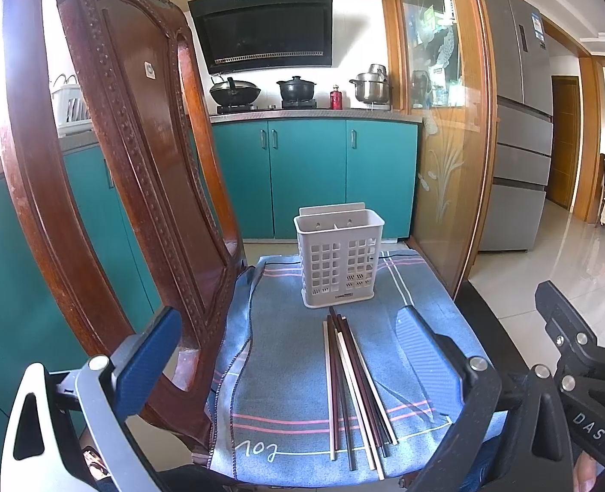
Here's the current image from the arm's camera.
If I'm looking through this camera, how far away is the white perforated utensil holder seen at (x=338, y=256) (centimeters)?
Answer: 42.8
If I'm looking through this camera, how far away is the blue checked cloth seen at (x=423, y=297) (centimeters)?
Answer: 45.3
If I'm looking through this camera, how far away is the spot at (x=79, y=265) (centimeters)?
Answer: 11.8
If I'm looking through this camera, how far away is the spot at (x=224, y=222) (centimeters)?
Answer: 48.8
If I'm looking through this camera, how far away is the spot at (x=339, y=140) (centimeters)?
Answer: 130.8
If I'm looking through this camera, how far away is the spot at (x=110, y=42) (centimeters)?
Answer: 13.9
